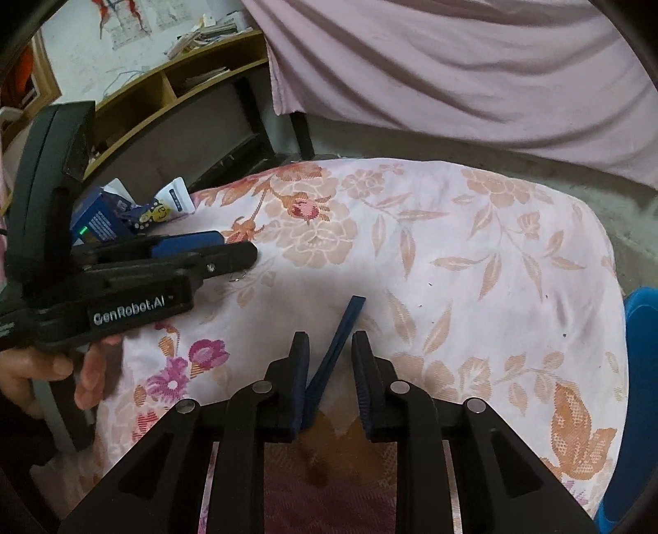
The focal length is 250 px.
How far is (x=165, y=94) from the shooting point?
49.2cm

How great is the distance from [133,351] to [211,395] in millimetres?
80

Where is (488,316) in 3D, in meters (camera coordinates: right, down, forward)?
(0.087, 0.023, 0.114)

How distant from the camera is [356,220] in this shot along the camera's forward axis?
17.3cm

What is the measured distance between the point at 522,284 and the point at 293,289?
0.454 feet

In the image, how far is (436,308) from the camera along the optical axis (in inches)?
4.96

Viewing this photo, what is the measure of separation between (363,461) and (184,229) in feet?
0.765

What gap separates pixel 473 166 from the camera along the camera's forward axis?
2.701ft

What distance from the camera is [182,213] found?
23.9 cm

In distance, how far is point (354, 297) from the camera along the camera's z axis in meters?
0.139

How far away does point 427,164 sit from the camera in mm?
184

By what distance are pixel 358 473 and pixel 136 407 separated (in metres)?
0.128

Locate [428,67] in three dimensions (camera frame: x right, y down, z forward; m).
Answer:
(0.319, -0.639, 0.539)

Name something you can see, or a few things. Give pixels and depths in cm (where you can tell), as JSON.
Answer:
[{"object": "blue seat", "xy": [642, 370]}, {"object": "thin dark blue strip", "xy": [341, 337], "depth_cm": 12.2}]

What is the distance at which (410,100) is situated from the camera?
25.79 inches

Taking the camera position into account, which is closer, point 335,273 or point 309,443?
point 309,443

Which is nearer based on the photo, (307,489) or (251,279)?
(307,489)

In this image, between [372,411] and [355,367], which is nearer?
[372,411]
